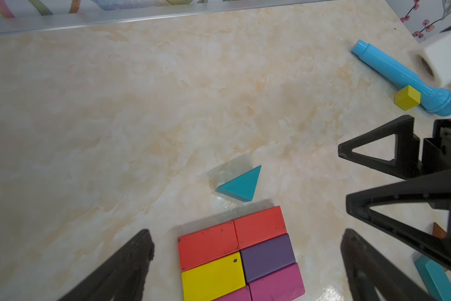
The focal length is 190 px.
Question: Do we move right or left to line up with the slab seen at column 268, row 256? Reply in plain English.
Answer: Right, judging by the image.

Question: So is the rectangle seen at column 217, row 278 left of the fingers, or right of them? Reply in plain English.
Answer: Should be left.

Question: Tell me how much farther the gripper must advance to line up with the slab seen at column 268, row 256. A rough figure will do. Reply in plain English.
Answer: Around 71 mm forward.

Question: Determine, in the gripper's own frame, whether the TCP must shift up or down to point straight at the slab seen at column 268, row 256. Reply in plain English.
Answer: Shift down.

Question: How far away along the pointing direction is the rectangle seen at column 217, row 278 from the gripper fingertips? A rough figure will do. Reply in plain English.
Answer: It's 49 mm.

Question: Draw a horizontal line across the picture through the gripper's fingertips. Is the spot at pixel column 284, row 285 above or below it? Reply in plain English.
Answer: In the picture, the spot at pixel column 284, row 285 is below the gripper's fingertips.

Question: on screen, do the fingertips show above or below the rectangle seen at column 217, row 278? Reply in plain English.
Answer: The fingertips appear above the rectangle seen at column 217, row 278 in the photo.

